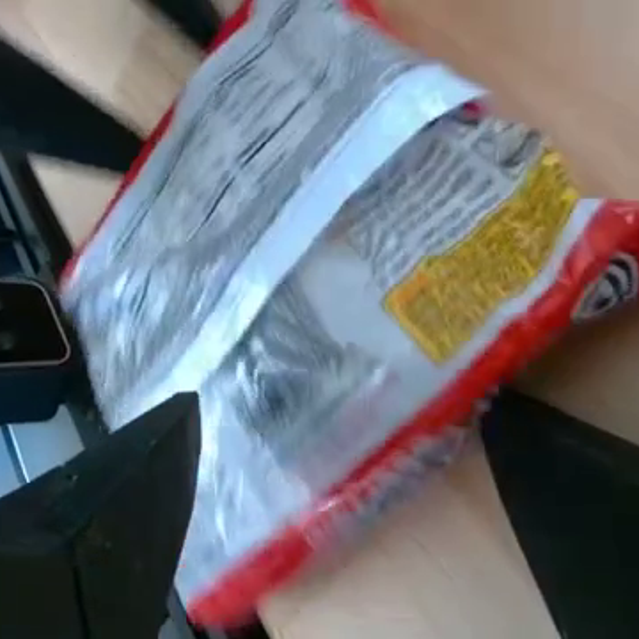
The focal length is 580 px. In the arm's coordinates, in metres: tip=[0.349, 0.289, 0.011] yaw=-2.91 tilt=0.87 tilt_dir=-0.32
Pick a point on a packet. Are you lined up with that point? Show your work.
Packet: at (336, 302)
Where the gripper would land if lowered vertically: (380, 416)
Error right in the picture ≈ 0.002 m
Error up in the picture ≈ 0.022 m
Picture right, in the arm's axes = (cos(yaw), sin(yaw)) = (cos(-2.91), sin(-2.91)) = (-0.973, -0.230)
Picture up, in the arm's axes = (-sin(yaw), cos(yaw)) = (0.230, -0.973)
Move = error right * picture right + error up * picture up = 0.002 * (-0.973, -0.230) + 0.022 * (0.230, -0.973) = (0.003, -0.022) m
New position = tip + move = (0.349, 0.289) + (0.003, -0.022) = (0.352, 0.267) m
Length of the move = sqrt(0.003^2 + (-0.022)^2) = 0.022 m
Lined up (within 0.02 m)? 0.022 >= 0.02, so no
